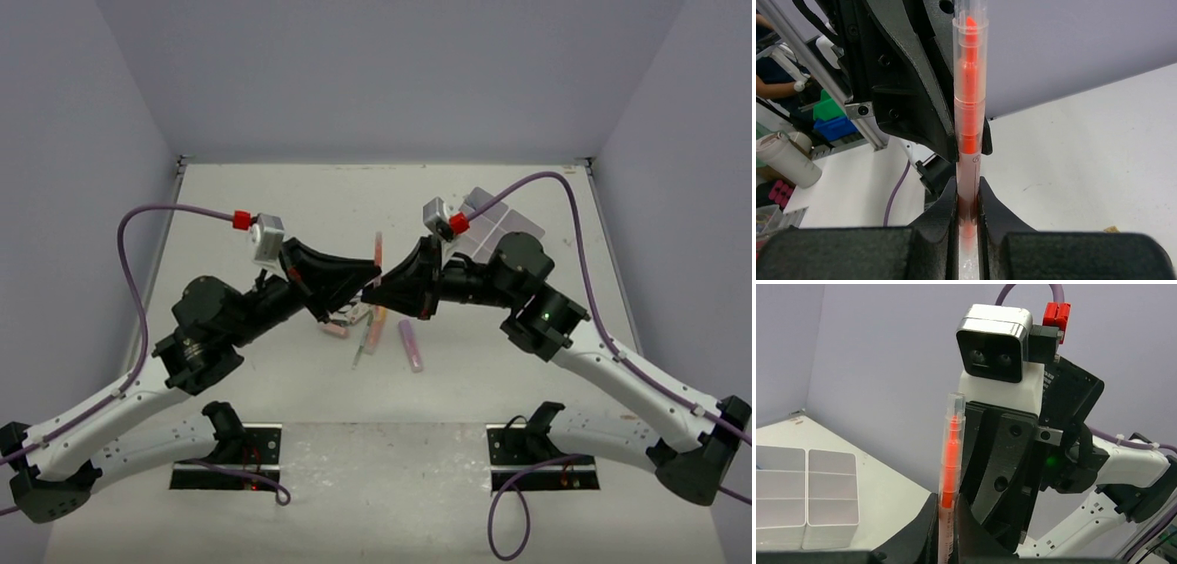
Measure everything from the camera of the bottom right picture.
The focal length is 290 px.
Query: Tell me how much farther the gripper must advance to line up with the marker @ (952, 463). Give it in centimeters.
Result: 0.9 centimeters
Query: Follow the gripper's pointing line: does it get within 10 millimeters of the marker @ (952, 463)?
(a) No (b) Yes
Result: a
